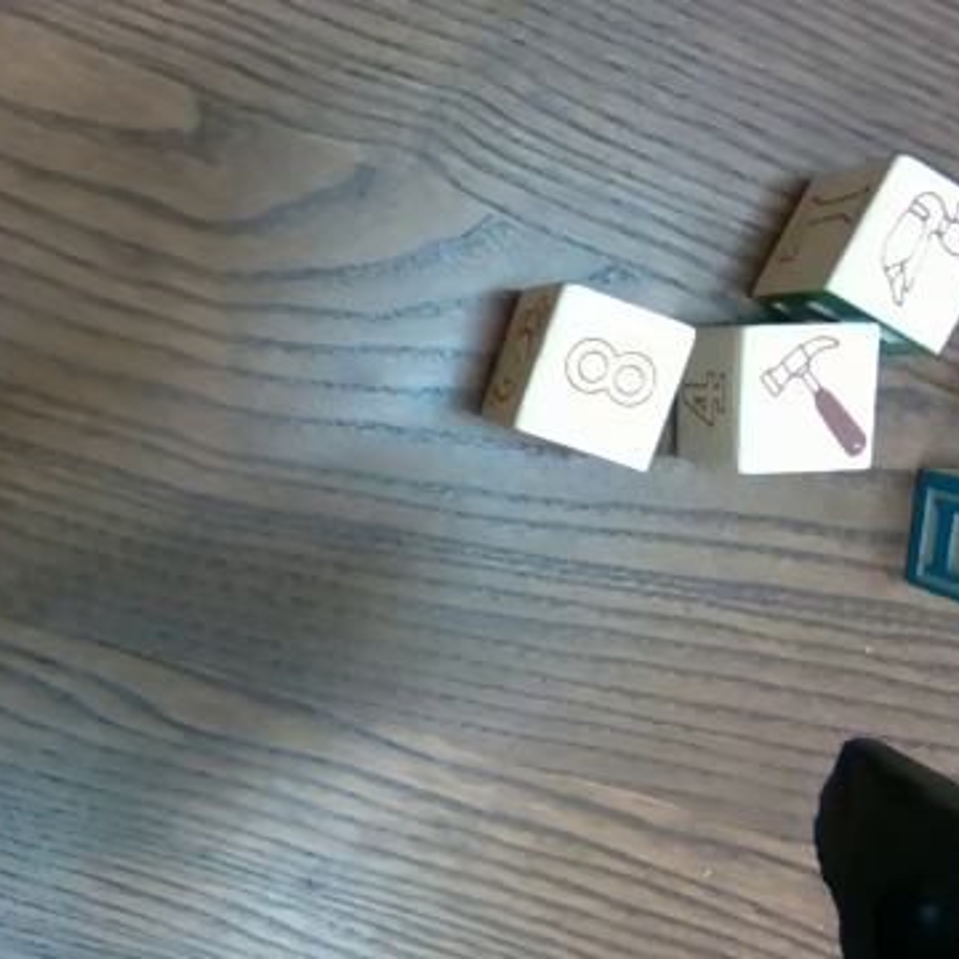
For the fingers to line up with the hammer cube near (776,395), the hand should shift 8.5 centimeters right.
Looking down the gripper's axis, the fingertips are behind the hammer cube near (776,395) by 9.3 centimeters.
